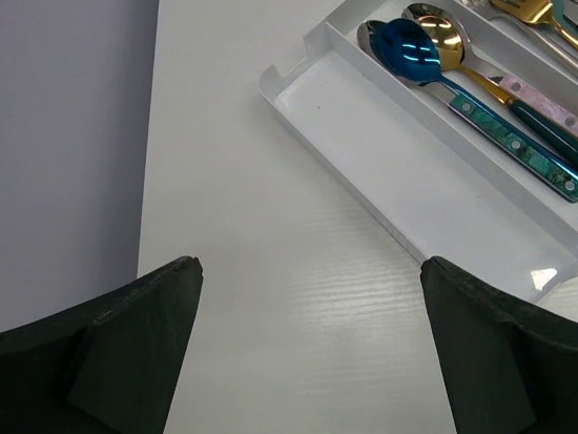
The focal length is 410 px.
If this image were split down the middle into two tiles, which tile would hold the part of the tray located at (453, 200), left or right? Right.
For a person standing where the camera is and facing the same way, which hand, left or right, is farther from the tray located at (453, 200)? Left.
